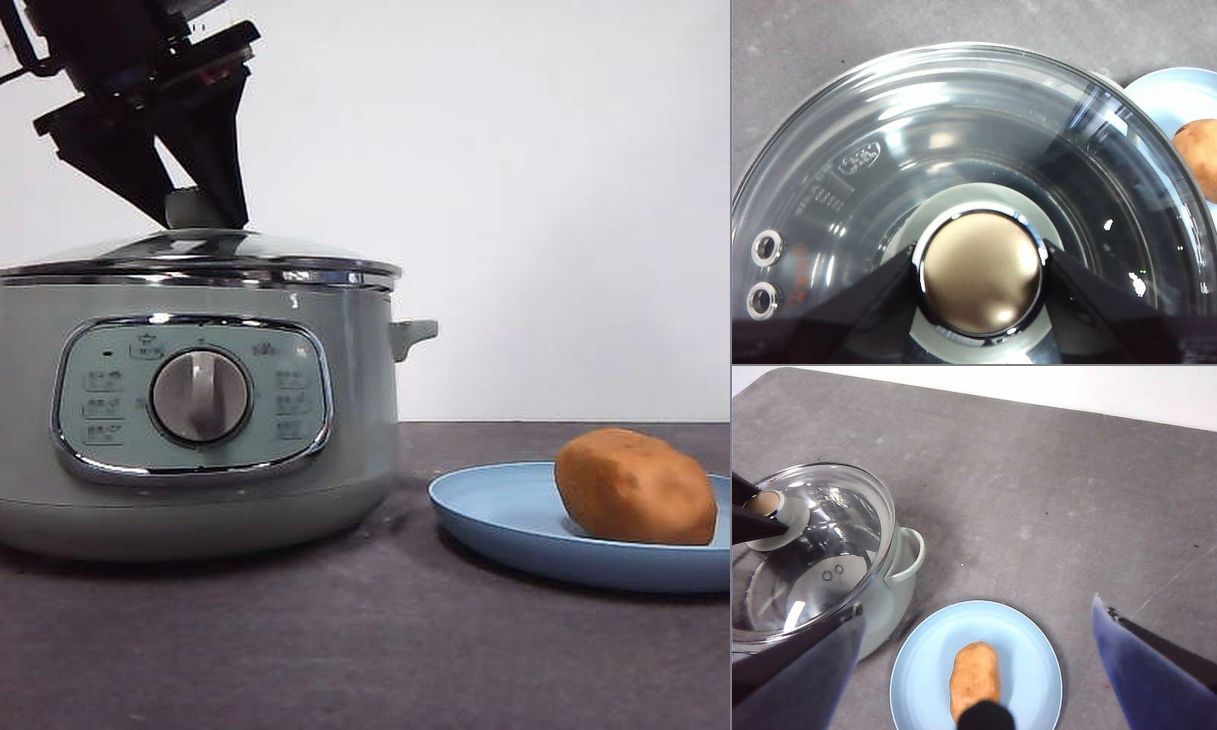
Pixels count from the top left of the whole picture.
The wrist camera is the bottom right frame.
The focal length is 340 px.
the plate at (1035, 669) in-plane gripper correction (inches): 2.7 right, 8.8 down
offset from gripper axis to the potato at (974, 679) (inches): 0.2 left, 7.7 down
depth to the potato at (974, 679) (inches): 14.6
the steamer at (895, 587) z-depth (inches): 15.9
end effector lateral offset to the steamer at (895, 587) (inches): 3.9 left
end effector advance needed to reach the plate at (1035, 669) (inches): 8.8
